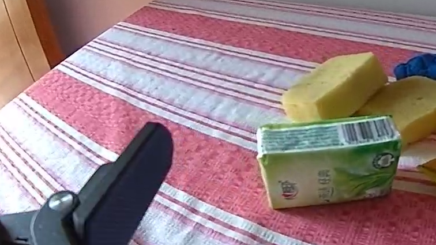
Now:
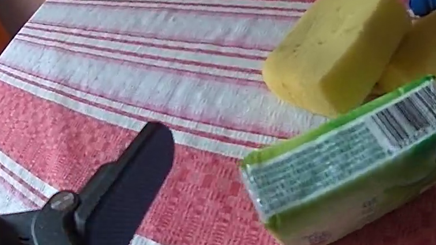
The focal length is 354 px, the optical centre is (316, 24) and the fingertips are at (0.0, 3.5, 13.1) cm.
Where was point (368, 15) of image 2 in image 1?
[356, 68]
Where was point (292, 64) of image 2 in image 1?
[301, 93]
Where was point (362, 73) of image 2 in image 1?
[345, 103]
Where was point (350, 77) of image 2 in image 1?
[336, 103]
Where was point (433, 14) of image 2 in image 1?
[407, 78]
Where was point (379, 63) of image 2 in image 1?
[358, 100]
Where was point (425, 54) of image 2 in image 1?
[393, 101]
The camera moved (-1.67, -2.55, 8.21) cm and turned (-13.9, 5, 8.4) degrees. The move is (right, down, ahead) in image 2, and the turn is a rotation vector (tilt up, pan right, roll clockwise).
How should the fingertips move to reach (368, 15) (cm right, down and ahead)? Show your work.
Match in image 1: (356, 68)
Lens distortion: small
With the camera's turn undone = (356, 68) rotated by (13.9, -5, -8.4) degrees = (325, -22)
Shift in x = 325 - 368 = -43 px
Pixels from centre = 325 - 316 = 9 px
Depth = (focal length · move right - pixels from centre · move ahead) / shift = (354 · (-1.67) - 9 · 8.21) / (-43) = (-591.18 - 73.89) / (-43) = -665.07 / (-43) = 15.5 cm
Right of the camera = (x - centre x) · depth / focal length = (368 - 316) · 15.5 / 354 = 2.3 cm
Down from the camera = (y - centre y) · depth / focal length = (15 - 24) · 15.5 / 354 = -0.4 cm
Offset = (right, down, depth) - fingertips = (2.3, -0.4, 15.5) - (0.0, 3.5, 13.1) = (2.3, -3.9, 2.4) cm
Would the fingertips close on that exact spot? no
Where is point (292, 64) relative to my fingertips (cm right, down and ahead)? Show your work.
Match in image 1: (301, 93)
Lens distortion: small
With the camera's turn undone = (301, 93) rotated by (13.9, -5, -8.4) degrees = (274, 10)
Shift in y = 10 - 64 = -54 px
Pixels from centre = 10 - 24 = -14 px
Depth = (focal length · move down - pixels from centre · move ahead) / shift = (354 · (-2.55) - (-14) · 8.21) / (-54) = (-902.7 - (-114.94)) / (-54) = -787.76 / (-54) = 14.6 cm
Right of the camera = (x - centre x) · depth / focal length = (292 - 316) · 14.6 / 354 = -1.0 cm
Down from the camera = (y - centre y) · depth / focal length = (64 - 24) · 14.6 / 354 = 1.6 cm
Offset = (right, down, depth) - fingertips = (-1.0, 1.6, 14.6) - (0.0, 3.5, 13.1) = (-1.0, -1.9, 1.5) cm
Would the fingertips close on that exact spot? no
